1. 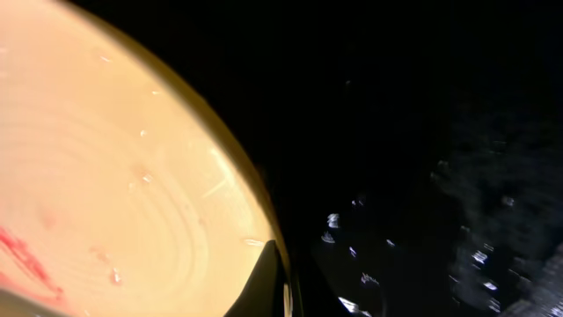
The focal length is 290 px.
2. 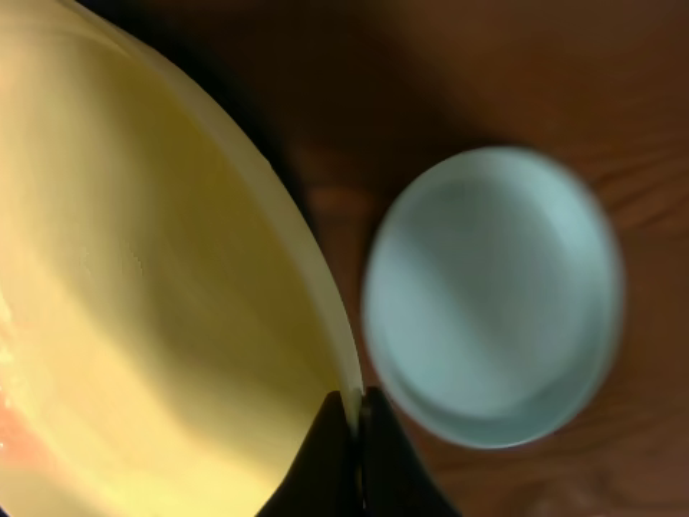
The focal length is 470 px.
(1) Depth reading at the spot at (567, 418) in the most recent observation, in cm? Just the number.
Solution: 33.4
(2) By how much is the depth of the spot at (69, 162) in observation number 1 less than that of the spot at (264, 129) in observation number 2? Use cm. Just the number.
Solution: 17.8
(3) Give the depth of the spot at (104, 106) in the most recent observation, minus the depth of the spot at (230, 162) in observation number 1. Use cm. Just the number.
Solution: 2.4
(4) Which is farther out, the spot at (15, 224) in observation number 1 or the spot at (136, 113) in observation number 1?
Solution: spot at (15, 224) in observation number 1
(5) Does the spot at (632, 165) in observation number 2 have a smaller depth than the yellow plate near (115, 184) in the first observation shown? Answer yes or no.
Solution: no
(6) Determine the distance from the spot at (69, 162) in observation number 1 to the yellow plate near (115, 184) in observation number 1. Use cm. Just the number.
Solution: 1.8
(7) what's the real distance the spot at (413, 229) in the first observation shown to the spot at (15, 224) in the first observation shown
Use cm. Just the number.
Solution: 15.5
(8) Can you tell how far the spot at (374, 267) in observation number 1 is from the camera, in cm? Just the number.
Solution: 10.1
